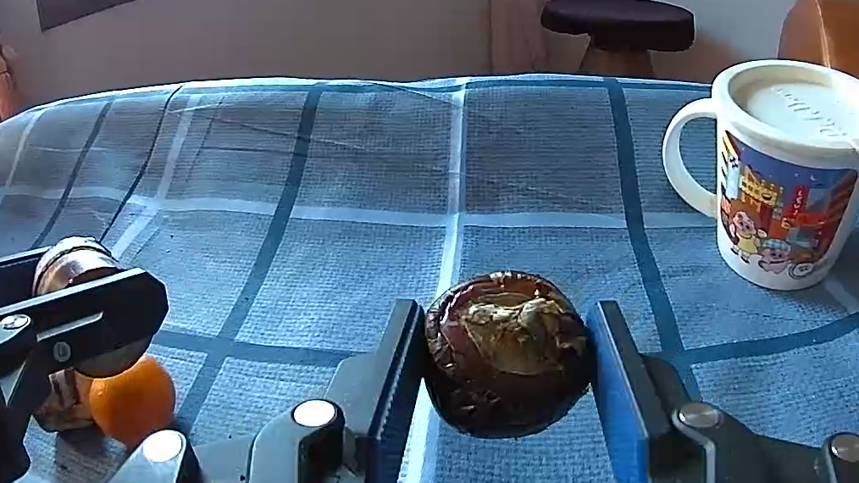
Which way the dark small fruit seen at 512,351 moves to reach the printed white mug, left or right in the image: right.
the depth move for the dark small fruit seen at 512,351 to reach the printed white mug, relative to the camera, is farther
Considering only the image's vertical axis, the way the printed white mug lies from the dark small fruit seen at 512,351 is up.
